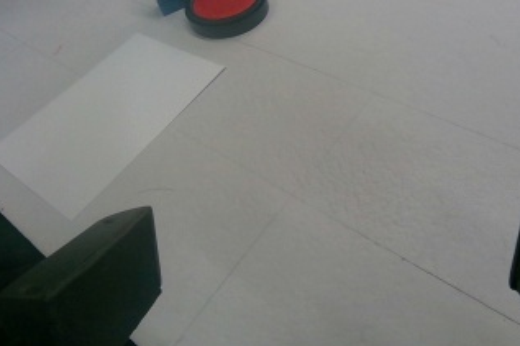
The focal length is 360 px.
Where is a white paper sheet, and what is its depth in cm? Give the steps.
Pixel: (72, 146)
Opposite edges: (30, 186), (170, 46)
Span in the image = √((170 − 30)² + (186 − 46)²) = 198 px
Physical span ≈ 14.6 cm
Depth = focal length × physical span ÷ span in the image = 360 × 14.6 ÷ 198 = 26.5 cm
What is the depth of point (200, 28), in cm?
28.3
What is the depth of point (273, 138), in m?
0.226
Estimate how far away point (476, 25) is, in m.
0.255
